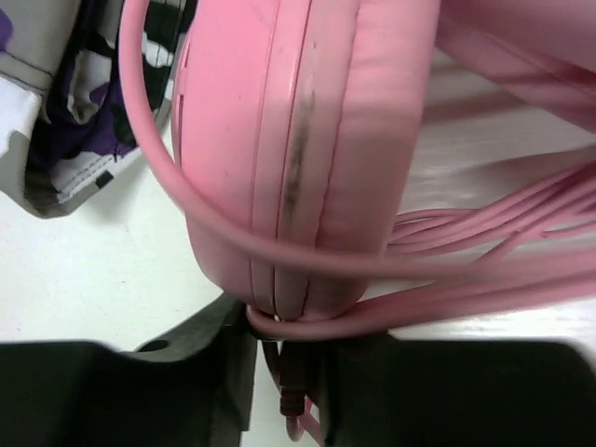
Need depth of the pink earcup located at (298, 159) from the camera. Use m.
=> 0.066 m
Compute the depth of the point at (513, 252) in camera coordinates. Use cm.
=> 15.1 cm
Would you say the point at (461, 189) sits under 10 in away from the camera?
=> yes
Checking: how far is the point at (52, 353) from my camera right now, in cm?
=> 3.3 cm
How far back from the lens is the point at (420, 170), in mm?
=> 153 mm
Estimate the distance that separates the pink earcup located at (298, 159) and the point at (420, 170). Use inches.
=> 4.0 in
